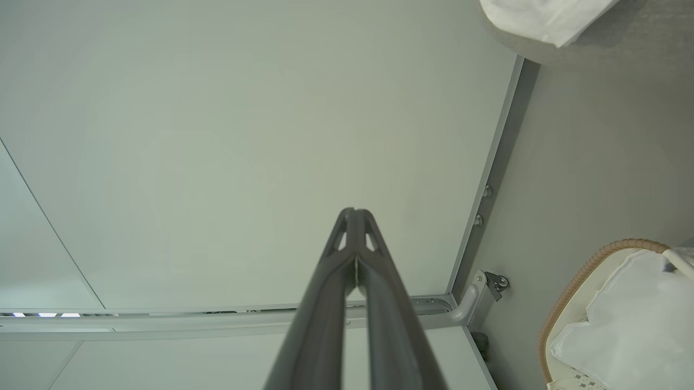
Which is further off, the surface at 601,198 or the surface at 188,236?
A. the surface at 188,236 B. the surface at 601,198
A
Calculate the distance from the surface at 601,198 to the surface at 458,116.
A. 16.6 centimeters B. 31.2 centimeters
B
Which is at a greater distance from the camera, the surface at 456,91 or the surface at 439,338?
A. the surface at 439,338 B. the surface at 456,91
A
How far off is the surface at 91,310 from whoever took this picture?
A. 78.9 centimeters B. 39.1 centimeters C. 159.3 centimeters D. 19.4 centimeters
A
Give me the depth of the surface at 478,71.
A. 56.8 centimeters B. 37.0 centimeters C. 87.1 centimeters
A
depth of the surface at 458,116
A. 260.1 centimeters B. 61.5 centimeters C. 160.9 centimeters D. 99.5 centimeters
B
